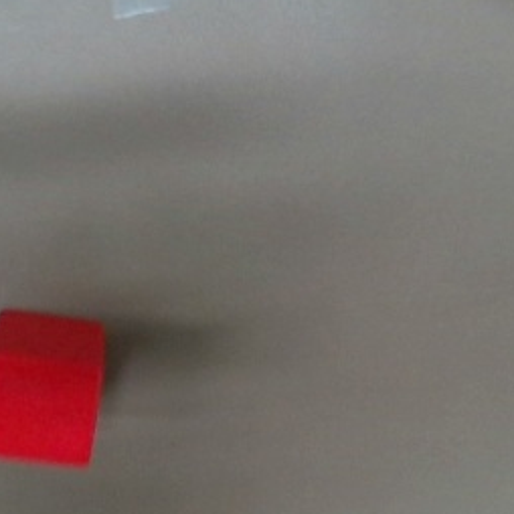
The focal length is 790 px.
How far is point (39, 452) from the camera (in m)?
0.335
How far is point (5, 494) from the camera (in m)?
0.398
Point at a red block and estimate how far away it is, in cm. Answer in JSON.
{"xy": [45, 361], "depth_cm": 32.3}
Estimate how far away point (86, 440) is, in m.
0.333
